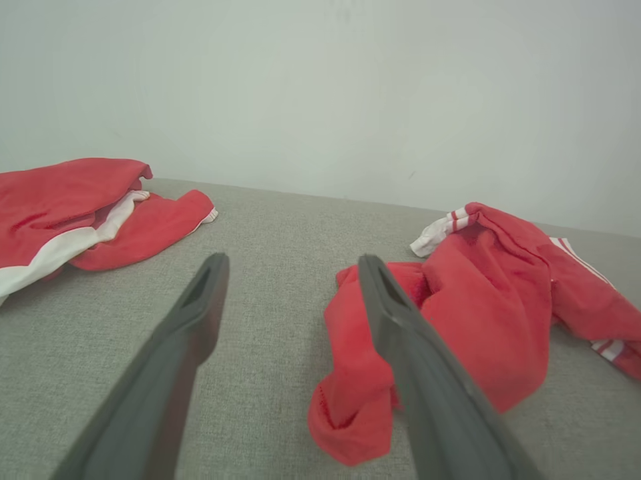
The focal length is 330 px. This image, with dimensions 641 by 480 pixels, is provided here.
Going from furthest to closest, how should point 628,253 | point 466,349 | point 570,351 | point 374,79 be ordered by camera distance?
1. point 374,79
2. point 628,253
3. point 570,351
4. point 466,349

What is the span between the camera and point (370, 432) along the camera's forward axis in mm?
146

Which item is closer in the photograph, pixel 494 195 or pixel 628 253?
pixel 628 253

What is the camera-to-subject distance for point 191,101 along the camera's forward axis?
57.1cm

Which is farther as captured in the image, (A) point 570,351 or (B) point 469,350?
(A) point 570,351

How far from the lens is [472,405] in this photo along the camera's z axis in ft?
0.198

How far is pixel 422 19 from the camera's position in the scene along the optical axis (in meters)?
0.551

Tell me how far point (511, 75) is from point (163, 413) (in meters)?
0.730

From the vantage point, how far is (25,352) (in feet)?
0.601

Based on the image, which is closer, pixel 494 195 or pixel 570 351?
pixel 570 351

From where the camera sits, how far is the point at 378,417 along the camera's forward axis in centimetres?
14.9

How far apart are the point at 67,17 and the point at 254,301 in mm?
609

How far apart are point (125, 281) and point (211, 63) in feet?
1.489

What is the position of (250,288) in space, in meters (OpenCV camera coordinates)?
(-0.058, 0.040, 0.264)

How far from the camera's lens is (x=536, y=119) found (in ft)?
2.111

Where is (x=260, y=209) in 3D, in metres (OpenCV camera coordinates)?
(-0.074, -0.038, 0.396)

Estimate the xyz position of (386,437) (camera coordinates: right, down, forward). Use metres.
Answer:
(0.031, 0.093, 0.151)

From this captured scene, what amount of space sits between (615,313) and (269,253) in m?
0.279

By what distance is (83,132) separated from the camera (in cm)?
57.3

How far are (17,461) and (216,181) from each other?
56.0cm

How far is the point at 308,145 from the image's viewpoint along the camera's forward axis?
62.7 cm

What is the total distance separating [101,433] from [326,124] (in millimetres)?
618

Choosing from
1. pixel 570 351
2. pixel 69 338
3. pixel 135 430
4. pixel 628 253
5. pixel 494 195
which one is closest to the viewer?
pixel 135 430
